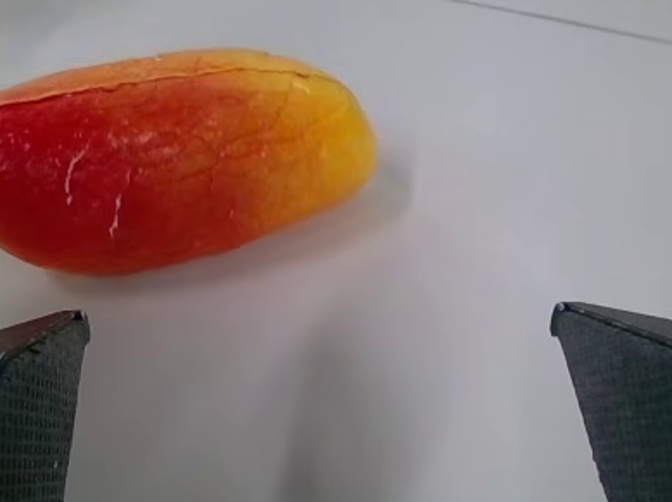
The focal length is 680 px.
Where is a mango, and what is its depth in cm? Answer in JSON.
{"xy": [158, 161], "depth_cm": 15.6}
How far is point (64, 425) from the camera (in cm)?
9.0
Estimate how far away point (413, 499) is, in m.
0.144
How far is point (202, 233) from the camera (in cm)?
16.9
